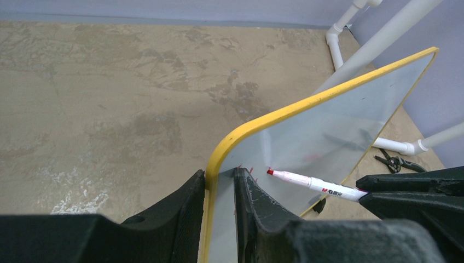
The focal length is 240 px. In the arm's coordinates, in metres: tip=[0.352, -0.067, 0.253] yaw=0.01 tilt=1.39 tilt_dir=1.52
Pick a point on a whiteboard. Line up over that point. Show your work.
Whiteboard: pixel (334, 124)
Spot straight below the gripper: (223, 172)
Error right in the picture: about 0.110 m
Error up in the picture: about 0.065 m
Picture right, in the arm's axes = (cos(yaw), sin(yaw)) = (cos(0.01), sin(0.01)) = (1.000, 0.010)
Picture up, in the arm's axes = (-sin(yaw), cos(yaw)) = (-0.010, 1.000)
Move = error right * picture right + error up * picture up = 0.110 * (1.000, 0.010) + 0.065 * (-0.010, 1.000) = (0.109, 0.066) m
Goal = tip + move = (0.352, -0.067) + (0.109, 0.066) = (0.461, -0.001) m
Distance to move = sqrt(0.109^2 + 0.066^2) = 0.127 m
Lined up to begin with (within 0.02 m)? 0.127 >= 0.02, so no
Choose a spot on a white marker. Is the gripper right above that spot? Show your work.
White marker: pixel (318, 184)
Spot straight below the gripper: (223, 172)
Error right in the picture: about 0.080 m
Error up in the picture: about 0.004 m
Picture right, in the arm's axes = (cos(yaw), sin(yaw)) = (cos(0.01), sin(0.01)) = (1.000, 0.010)
Picture up, in the arm's axes = (-sin(yaw), cos(yaw)) = (-0.010, 1.000)
Move = error right * picture right + error up * picture up = 0.080 * (1.000, 0.010) + 0.004 * (-0.010, 1.000) = (0.080, 0.005) m
Goal = tip + move = (0.352, -0.067) + (0.080, 0.005) = (0.432, -0.062) m
Distance to move = sqrt(0.080^2 + 0.005^2) = 0.080 m
Lined up (within 0.02 m)? 0.080 >= 0.02, so no
